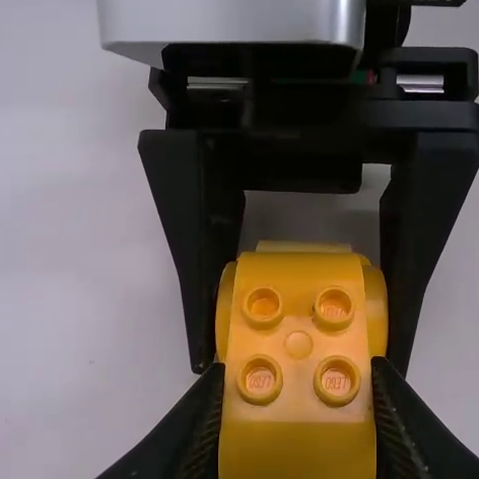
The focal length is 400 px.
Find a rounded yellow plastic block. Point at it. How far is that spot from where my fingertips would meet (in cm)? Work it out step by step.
Where the fingertips would meet: at (297, 383), depth ≈ 9.5 cm
Rounded yellow plastic block: at (299, 319), depth ≈ 9.4 cm
Forward = object depth - fingertip depth = 9.4 - 9.5 = -0.1 cm
Right of the fingertips ≈ 0.0 cm
Down from the fingertips ≈ -1.6 cm
Total distance = √(forward² + right² + down²) = √((-0.1)² + 0.0² + (-1.6)²) = 1.6 cm
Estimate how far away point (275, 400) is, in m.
0.084
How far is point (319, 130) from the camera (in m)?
0.112
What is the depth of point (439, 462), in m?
0.054
